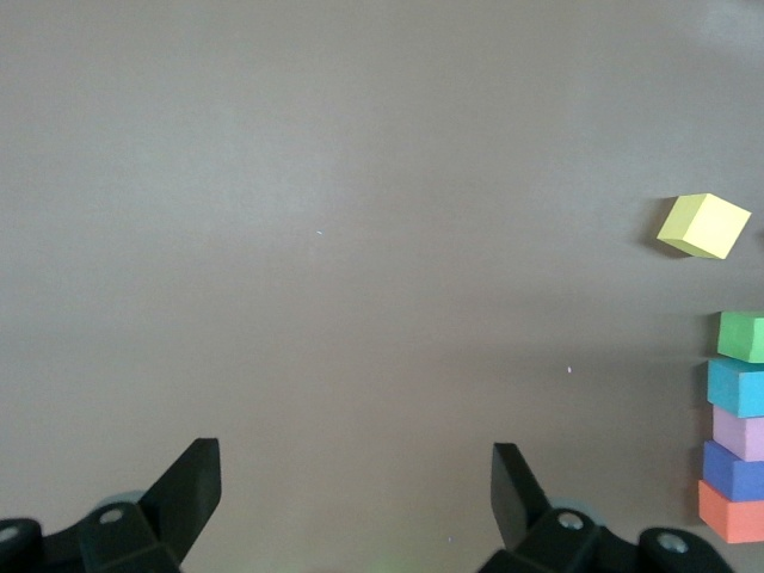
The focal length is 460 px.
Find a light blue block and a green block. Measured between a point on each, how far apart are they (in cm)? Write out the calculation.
Light blue block: at (735, 381), depth ≈ 60.6 cm
Green block: at (741, 331), depth ≈ 60.9 cm
Difference in the image plane ≈ 6.7 cm
Depth difference = 60.9 − 60.6 = 0.3 cm
Total distance = √(difference in the image plane² + depth difference²) = √(6.7² + 0.3²) = 6.7 cm
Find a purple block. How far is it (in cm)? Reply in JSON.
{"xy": [738, 478], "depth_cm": 61.7}
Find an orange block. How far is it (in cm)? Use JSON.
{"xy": [735, 519], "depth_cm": 62.3}
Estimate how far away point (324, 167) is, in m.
0.625
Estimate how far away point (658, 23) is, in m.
0.592
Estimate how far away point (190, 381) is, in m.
0.671
